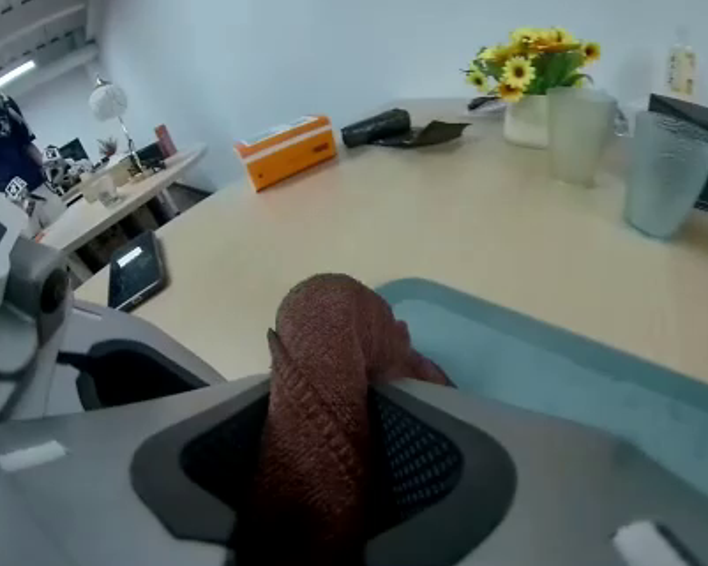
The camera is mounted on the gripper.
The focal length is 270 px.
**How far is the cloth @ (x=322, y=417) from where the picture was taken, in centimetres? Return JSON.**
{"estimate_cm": 7.9}

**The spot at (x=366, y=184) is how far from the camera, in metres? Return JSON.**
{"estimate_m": 0.331}

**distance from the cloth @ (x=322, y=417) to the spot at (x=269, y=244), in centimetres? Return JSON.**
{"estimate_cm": 22.9}

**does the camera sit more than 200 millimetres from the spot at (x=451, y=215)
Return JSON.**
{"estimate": true}

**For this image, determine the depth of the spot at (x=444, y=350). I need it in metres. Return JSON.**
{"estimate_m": 0.161}

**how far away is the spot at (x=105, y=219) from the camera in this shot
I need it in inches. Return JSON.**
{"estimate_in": 20.6}

